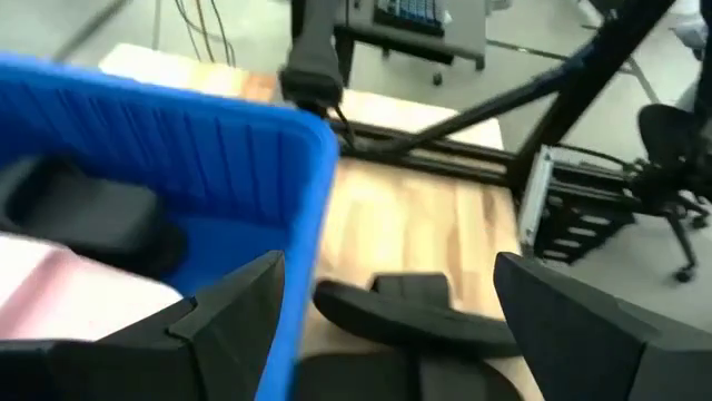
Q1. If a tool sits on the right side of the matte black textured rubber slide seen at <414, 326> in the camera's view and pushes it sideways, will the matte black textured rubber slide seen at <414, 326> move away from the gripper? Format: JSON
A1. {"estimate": "no"}

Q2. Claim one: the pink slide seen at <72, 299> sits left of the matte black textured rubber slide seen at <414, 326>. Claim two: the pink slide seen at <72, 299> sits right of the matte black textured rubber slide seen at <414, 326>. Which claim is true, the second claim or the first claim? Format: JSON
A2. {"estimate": "the first claim"}

